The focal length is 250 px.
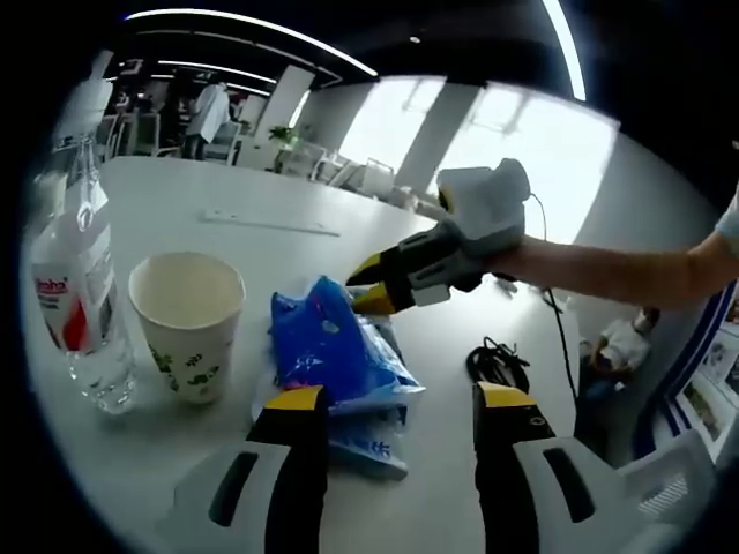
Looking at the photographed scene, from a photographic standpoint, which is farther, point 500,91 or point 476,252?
point 500,91

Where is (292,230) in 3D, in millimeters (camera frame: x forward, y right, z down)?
(427, -187, -101)

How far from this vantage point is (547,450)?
5.3cm

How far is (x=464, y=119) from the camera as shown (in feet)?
7.969

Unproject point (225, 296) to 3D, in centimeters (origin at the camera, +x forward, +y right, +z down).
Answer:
(12.2, -9.9, 0.7)

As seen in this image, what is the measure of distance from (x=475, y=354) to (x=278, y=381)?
26.1 cm

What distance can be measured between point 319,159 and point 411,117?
148.6 cm

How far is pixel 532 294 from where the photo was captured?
3.310 feet

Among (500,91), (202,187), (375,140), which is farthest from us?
(375,140)

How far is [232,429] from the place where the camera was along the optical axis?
0.111m

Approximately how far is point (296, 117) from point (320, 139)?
1.043 meters

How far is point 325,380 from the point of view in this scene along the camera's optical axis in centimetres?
16.0

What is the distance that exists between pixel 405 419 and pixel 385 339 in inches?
3.65

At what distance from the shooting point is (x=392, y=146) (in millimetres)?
3209

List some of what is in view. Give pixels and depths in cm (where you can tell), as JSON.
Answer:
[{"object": "white paper cup", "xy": [188, 322]}, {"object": "tissue pack", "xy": [335, 365], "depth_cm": 17.3}, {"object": "clear plastic bottle", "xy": [79, 283]}]

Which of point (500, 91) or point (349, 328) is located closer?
point (349, 328)

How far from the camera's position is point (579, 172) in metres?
1.669

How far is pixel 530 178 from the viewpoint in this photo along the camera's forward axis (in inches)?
79.38
